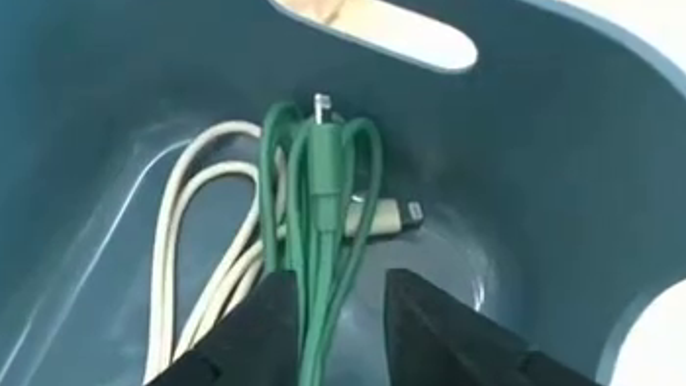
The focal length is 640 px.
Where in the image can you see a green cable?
(322, 206)

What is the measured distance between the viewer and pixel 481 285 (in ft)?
0.576

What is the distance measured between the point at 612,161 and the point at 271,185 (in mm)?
78

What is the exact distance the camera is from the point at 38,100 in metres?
0.152

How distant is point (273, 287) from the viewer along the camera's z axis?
0.097 metres

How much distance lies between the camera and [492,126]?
0.145 metres

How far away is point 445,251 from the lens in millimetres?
178

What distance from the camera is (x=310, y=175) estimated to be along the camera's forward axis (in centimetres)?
15.3

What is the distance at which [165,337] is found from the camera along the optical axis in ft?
0.531

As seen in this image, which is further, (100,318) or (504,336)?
(100,318)

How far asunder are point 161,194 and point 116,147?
0.065 ft

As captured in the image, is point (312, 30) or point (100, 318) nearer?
point (312, 30)

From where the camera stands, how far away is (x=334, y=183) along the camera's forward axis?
152mm

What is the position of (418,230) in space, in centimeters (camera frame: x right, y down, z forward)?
(2.0, 1.0, 17.9)

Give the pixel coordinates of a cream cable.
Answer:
(167, 249)

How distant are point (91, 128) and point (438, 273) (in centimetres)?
10.4

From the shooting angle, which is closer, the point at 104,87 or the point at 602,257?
the point at 602,257

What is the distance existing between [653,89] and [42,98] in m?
0.134

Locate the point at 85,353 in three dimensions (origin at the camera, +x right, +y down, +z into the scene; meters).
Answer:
(-0.069, 0.043, 0.163)
